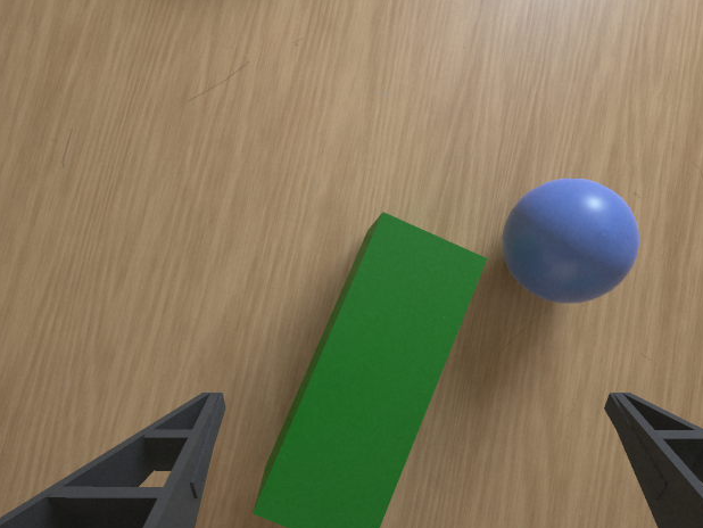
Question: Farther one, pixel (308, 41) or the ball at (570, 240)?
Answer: pixel (308, 41)

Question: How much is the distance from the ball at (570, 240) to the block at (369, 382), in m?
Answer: 0.074

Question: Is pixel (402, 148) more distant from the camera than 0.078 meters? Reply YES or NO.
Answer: YES

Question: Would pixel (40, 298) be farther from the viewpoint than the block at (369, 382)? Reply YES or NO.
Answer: YES

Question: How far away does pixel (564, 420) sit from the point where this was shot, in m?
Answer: 0.181

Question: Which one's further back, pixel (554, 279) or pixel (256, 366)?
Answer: pixel (256, 366)

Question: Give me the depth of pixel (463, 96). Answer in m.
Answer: 0.188

